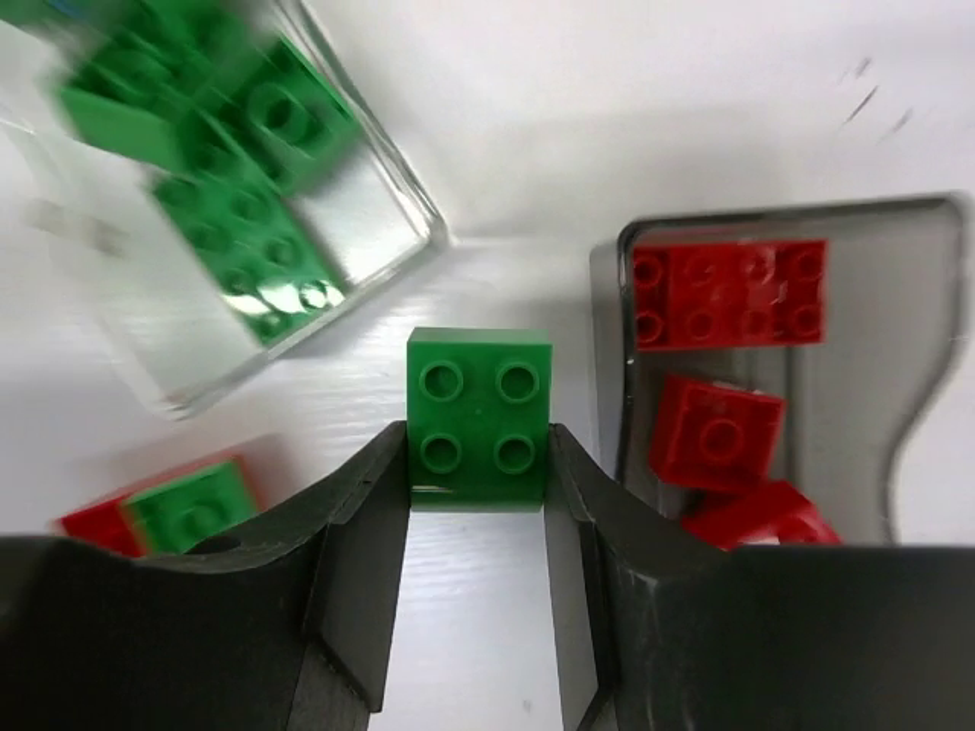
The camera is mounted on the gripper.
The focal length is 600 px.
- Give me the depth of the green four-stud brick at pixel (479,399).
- 13.1 centimeters
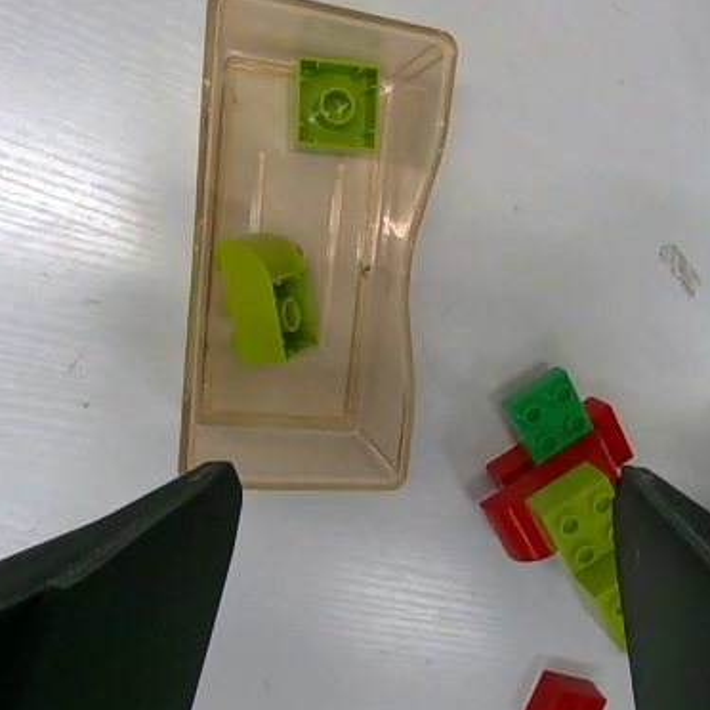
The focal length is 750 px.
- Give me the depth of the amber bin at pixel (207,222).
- 29.3 centimeters
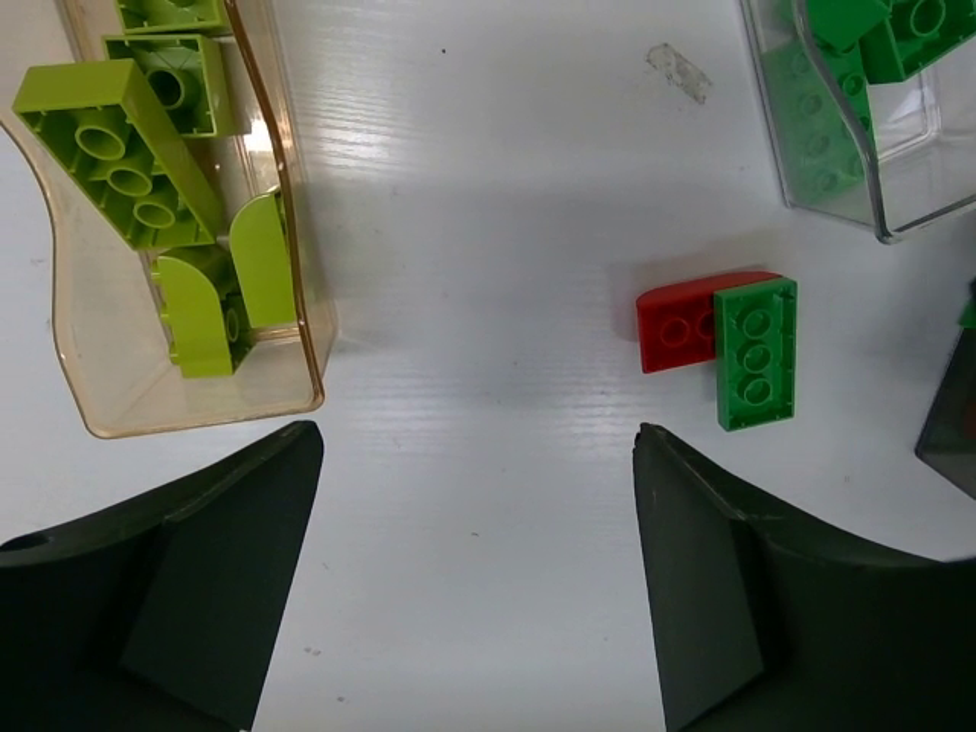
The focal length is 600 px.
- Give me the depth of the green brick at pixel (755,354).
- 25.7 centimeters
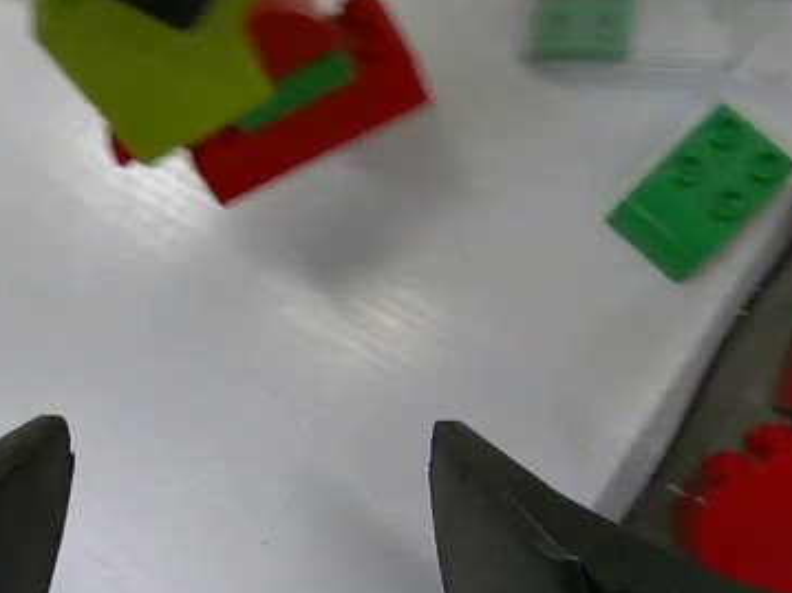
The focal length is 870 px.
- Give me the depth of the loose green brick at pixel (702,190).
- 26.8 centimeters
